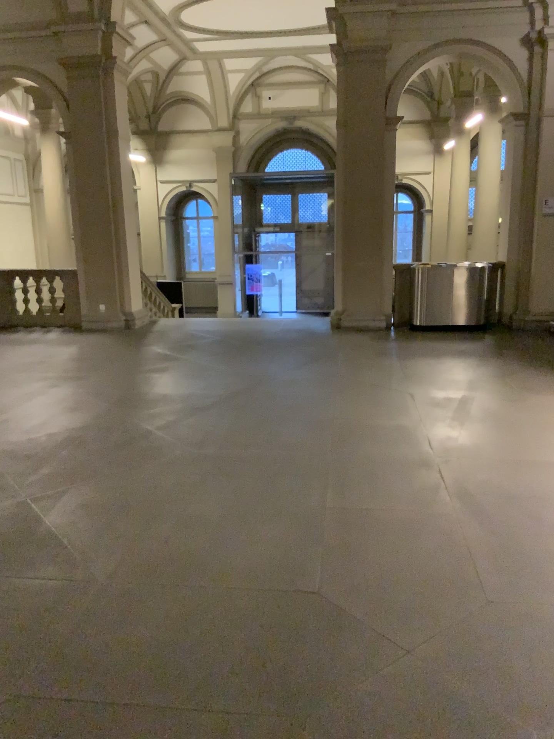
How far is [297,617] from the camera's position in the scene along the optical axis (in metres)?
2.54

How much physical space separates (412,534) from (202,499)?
1251mm

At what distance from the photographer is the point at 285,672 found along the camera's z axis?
87.7 inches

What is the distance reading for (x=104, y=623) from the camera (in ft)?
8.26

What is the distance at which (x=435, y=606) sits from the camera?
2590mm

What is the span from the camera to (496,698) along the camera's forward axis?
2086 millimetres

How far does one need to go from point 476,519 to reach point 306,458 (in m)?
1.31

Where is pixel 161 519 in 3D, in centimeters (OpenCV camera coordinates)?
(-64, 88, 343)

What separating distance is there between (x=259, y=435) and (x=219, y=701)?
276 cm

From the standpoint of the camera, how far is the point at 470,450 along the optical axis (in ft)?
14.4

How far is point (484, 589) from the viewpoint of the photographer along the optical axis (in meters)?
2.70

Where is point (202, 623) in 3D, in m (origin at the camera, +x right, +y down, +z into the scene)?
(-0.30, 1.07, 2.51)

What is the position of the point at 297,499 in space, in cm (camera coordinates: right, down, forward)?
(13, 82, 367)

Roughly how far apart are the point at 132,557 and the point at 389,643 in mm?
1323

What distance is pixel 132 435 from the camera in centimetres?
482

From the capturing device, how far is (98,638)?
95.6 inches

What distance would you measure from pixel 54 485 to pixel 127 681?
1.96 m
